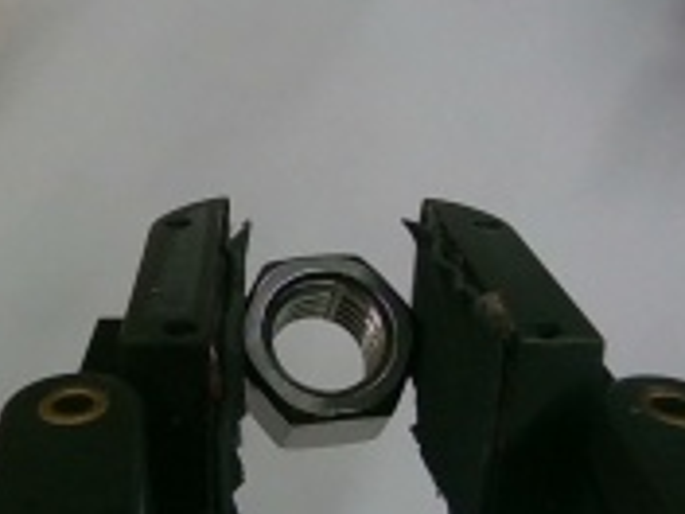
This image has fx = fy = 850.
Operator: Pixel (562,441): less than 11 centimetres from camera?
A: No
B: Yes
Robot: B
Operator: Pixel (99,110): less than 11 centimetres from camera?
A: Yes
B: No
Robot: B
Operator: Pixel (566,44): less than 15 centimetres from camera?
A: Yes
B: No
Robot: B
